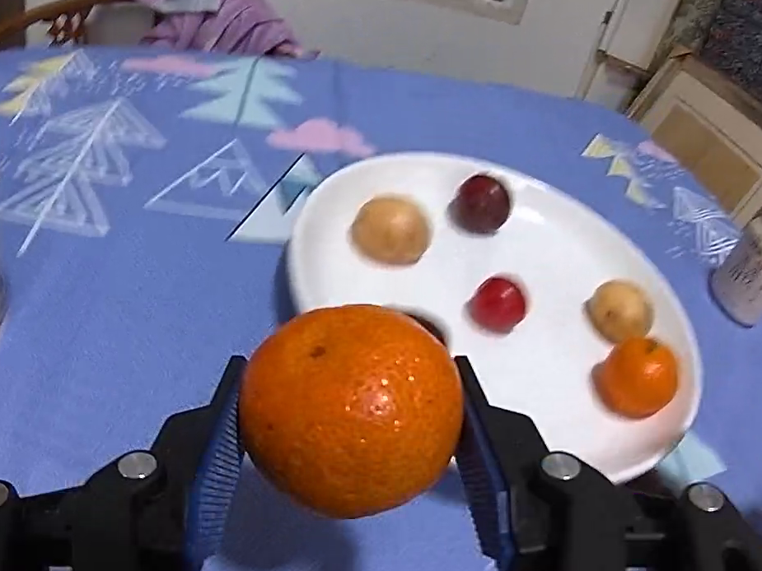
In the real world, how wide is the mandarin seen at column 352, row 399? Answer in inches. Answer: 2
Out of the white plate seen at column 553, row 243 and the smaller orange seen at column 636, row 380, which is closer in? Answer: smaller orange
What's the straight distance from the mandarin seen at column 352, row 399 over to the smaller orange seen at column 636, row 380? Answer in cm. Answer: 21
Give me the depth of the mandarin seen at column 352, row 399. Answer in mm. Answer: 90
